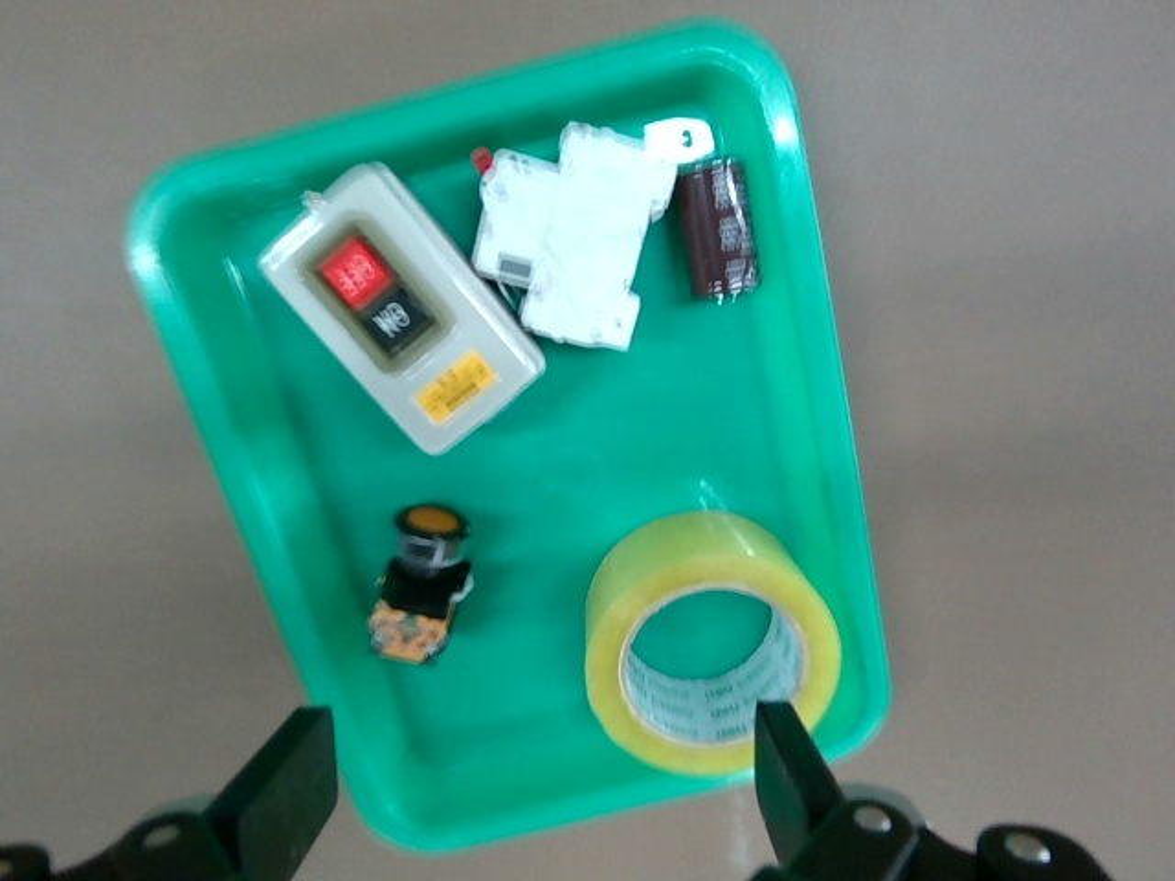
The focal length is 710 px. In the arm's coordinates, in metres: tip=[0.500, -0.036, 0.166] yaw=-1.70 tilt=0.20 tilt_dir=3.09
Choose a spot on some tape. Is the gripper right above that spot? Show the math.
Tape: pixel (713, 643)
Going straight down, the gripper lands at: (564, 478)
Error right in the picture ≈ 0.072 m
Error up in the picture ≈ -0.089 m
Picture right, in the arm's axes = (cos(yaw), sin(yaw)) = (cos(-1.70), sin(-1.70)) = (-0.129, -0.992)
Picture up, in the arm's axes = (-sin(yaw), cos(yaw)) = (0.992, -0.129)
Move = error right × picture right + error up × picture up = 0.072 × (-0.129, -0.992) + (-0.089) × (0.992, -0.129) = (-0.098, -0.060) m
Target = tip + move = (0.500, -0.036) + (-0.098, -0.060) = (0.402, -0.096) m
Distance to move = √((-0.098)² + (-0.060)²) = 0.115 m
Lined up (within 0.02 m)? 0.115 ≥ 0.02, so no
